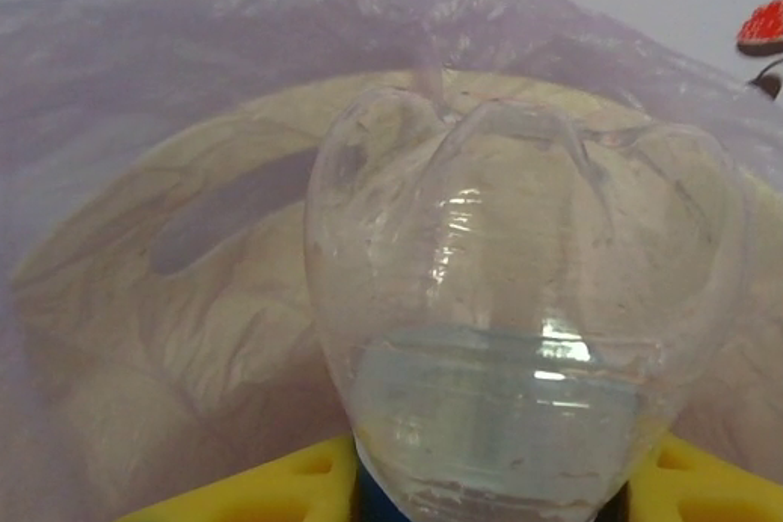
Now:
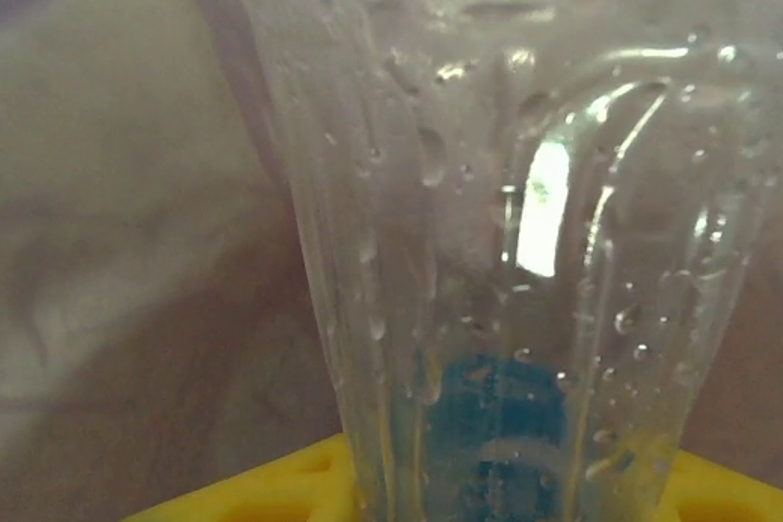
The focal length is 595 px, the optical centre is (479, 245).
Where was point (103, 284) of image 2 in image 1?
hidden
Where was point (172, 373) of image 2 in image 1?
out of view
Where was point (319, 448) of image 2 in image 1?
on the gripper
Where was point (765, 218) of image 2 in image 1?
out of view
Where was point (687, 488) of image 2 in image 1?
on the gripper
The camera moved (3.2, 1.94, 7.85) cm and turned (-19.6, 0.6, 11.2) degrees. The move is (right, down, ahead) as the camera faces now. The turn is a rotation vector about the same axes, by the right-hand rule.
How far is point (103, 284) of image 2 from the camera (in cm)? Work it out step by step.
Same point in image 1: hidden, so can't triangulate
Depth by eye ≈ 19.4 cm
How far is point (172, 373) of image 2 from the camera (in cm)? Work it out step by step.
Same point in image 1: out of view, so can't triangulate
Depth by eye ≈ 25.3 cm
